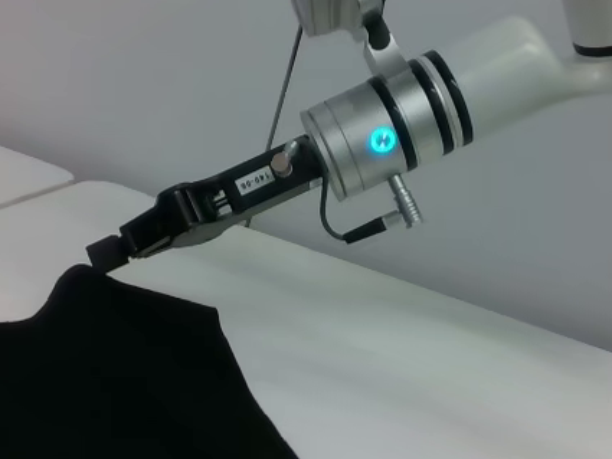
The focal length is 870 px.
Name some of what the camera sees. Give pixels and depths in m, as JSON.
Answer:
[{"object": "shirt", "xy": [41, 432], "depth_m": 0.402}]

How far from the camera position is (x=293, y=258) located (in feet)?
2.565

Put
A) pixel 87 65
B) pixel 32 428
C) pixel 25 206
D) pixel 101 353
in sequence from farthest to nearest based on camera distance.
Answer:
pixel 87 65 > pixel 25 206 > pixel 101 353 > pixel 32 428

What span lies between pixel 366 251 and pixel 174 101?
0.773ft

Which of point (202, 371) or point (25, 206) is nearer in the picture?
point (202, 371)

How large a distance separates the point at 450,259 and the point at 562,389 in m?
0.197

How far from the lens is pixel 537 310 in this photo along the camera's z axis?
0.818m

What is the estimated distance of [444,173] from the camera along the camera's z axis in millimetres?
813

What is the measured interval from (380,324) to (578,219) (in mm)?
232

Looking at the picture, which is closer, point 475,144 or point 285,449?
point 285,449

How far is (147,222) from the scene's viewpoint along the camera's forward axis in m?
0.521

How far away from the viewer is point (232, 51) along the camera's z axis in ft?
2.717

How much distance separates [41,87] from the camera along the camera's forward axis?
0.871m

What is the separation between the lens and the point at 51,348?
19.04 inches

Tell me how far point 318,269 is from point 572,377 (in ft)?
0.739

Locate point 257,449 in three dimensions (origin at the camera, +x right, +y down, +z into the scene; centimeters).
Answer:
(-2.5, 11.4, 45.3)

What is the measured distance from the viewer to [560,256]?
80.7 cm

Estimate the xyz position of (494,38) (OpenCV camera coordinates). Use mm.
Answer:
(102, -104, 484)
